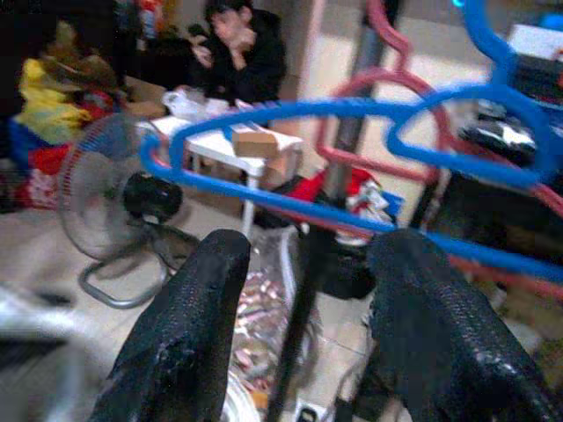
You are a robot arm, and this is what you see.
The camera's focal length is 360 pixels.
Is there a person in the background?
Yes, a person in dark clothing is in the background.
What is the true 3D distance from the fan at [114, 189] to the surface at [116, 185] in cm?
1.5
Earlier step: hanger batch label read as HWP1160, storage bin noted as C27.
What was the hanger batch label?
HWP1160
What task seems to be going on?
The gripper seems to be handling clothes hangers on a dark pole.
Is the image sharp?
No, it is rather blurry and grainy.
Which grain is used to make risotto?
Rice
